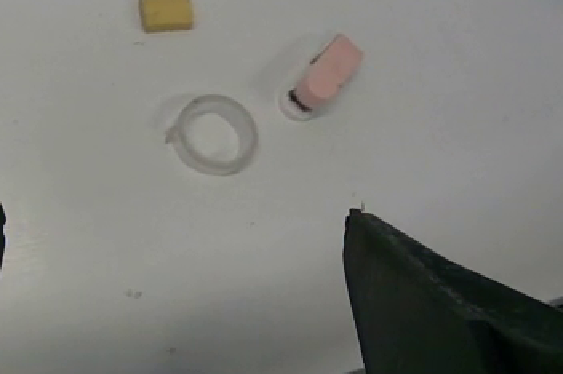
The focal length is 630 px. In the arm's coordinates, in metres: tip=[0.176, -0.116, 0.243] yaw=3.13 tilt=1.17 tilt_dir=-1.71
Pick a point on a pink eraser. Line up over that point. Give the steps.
Pink eraser: at (335, 64)
Going straight down, the gripper lands at: (72, 280)
Error right in the picture ≈ 0.155 m
Error up in the picture ≈ 0.138 m
Picture right, in the arm's axes = (cos(yaw), sin(yaw)) = (cos(3.13), sin(3.13)) = (-1.000, 0.012)
Picture up, in the arm's axes = (-sin(yaw), cos(yaw)) = (-0.012, -1.000)
Move = error right * picture right + error up * picture up = 0.155 * (-1.000, 0.012) + 0.138 * (-0.012, -1.000) = (-0.157, -0.136) m
Goal = tip + move = (0.176, -0.116) + (-0.157, -0.136) = (0.019, -0.252) m
Length of the move = sqrt((-0.157)^2 + (-0.136)^2) = 0.208 m
Lined up already (within 0.02 m)? 0.208 >= 0.02, so no
